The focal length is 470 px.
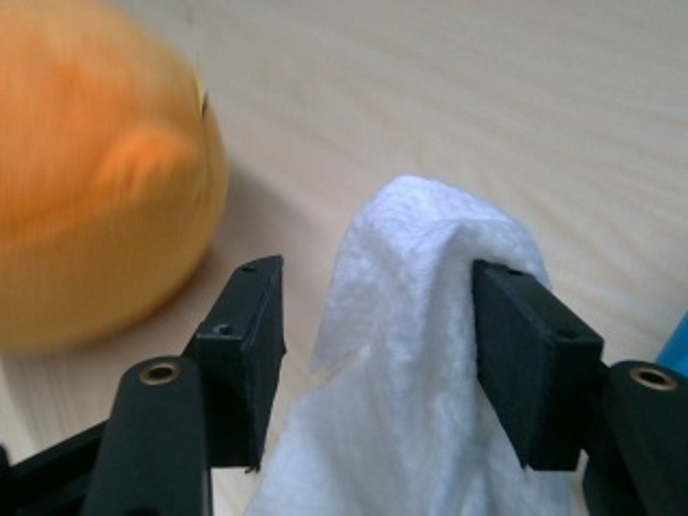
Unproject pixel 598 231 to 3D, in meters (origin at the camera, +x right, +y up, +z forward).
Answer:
(0.104, 0.011, 0.194)

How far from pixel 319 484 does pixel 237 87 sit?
0.874ft

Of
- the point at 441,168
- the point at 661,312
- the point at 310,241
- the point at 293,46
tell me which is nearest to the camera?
the point at 661,312

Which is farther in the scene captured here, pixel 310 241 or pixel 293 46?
pixel 293 46

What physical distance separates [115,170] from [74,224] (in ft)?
0.063

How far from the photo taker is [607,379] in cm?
6.6

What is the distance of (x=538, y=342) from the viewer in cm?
7.0

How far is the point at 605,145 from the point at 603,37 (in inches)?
4.52

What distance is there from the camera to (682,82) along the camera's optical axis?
256 mm

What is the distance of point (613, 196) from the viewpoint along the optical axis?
0.206 metres

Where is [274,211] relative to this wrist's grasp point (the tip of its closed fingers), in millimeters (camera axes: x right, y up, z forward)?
(-39, 28, 109)

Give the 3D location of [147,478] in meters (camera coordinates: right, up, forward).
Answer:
(-0.020, -0.022, 0.046)

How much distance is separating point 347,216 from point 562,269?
0.303ft

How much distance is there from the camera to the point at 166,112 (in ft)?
0.464

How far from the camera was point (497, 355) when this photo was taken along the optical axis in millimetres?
84

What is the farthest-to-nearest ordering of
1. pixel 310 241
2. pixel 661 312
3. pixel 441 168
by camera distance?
1. pixel 441 168
2. pixel 310 241
3. pixel 661 312

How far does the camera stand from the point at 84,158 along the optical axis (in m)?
0.128

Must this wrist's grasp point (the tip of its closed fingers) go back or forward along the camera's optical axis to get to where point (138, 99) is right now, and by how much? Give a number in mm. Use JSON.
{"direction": "forward", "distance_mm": 24}

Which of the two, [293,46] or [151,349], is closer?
[151,349]

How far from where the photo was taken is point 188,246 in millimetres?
159

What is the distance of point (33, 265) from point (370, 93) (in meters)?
0.211

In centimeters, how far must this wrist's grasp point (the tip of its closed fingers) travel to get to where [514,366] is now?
4.3

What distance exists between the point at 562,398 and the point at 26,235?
5.34 inches

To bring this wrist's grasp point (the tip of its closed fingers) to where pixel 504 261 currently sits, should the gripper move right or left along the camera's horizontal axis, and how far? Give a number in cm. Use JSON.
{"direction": "right", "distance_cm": 2.7}

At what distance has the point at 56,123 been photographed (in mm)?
128

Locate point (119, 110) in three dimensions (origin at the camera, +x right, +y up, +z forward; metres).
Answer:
(-0.065, 0.043, 0.133)

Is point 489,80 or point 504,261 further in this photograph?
point 489,80
